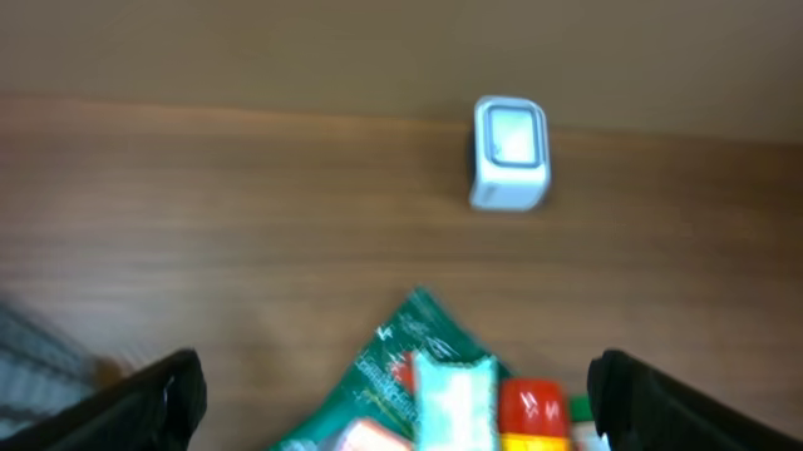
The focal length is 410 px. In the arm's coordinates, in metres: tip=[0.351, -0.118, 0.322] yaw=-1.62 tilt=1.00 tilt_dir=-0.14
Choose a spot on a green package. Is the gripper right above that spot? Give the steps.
Green package: pixel (369, 395)
Spot straight below the gripper: (352, 444)
Gap right in the image ≈ 0.013 m
Gap up in the image ≈ 0.041 m
Image right, in the arm's axes = (cos(yaw), sin(yaw)) = (cos(-1.62), sin(-1.62)) = (-0.049, -0.999)
Image up, in the arm's axes = (-sin(yaw), cos(yaw)) = (0.999, -0.049)
Move = gap right × image right + gap up × image up = 0.013 × (-0.049, -0.999) + 0.041 × (0.999, -0.049) = (0.040, -0.015) m
Goal = tip + move = (0.351, -0.118) + (0.040, -0.015) = (0.391, -0.133) m
Length of the move = √(0.040² + (-0.015)²) = 0.043 m
Lined up (within 0.02 m)? 0.043 ≥ 0.02, so no
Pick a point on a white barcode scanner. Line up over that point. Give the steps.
White barcode scanner: pixel (511, 144)
Spot straight below the gripper: (352, 444)
Gap right in the image ≈ 0.171 m
Gap up in the image ≈ 0.325 m
Image right, in the arm's axes = (cos(yaw), sin(yaw)) = (cos(-1.62), sin(-1.62)) = (-0.049, -0.999)
Image up, in the arm's axes = (-sin(yaw), cos(yaw)) = (0.999, -0.049)
Move = gap right × image right + gap up × image up = 0.171 × (-0.049, -0.999) + 0.325 × (0.999, -0.049) = (0.316, -0.187) m
Goal = tip + move = (0.351, -0.118) + (0.316, -0.187) = (0.667, -0.305) m
Length of the move = √(0.316² + (-0.187)²) = 0.367 m
Already lined up (within 0.02 m)? 0.367 ≥ 0.02, so no
